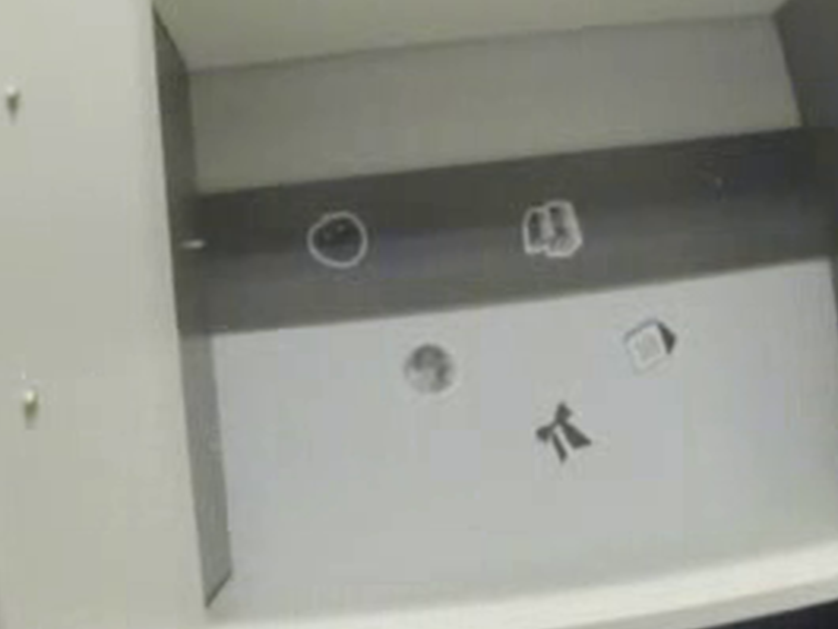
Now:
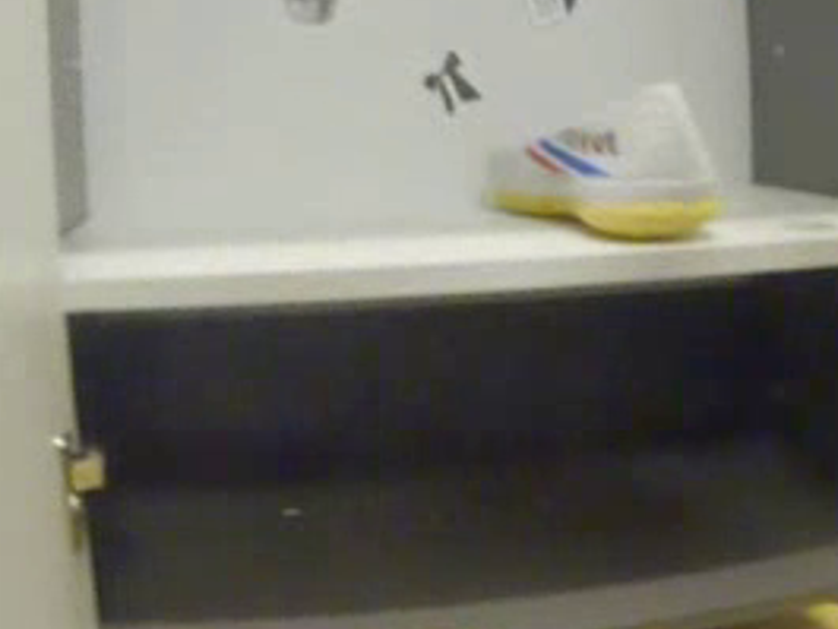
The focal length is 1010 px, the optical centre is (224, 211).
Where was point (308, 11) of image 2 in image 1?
[427, 379]
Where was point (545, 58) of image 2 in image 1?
[649, 399]
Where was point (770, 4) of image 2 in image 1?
out of view
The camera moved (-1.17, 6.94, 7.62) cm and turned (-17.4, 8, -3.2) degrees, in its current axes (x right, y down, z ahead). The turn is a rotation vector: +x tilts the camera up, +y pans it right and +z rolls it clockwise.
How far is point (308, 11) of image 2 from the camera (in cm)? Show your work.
Match in image 1: (427, 379)
Lens distortion: too large to triangulate
Depth: about 69.3 cm
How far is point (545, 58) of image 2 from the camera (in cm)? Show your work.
Match in image 1: (649, 399)
Lens distortion: too large to triangulate
Depth: about 70.7 cm
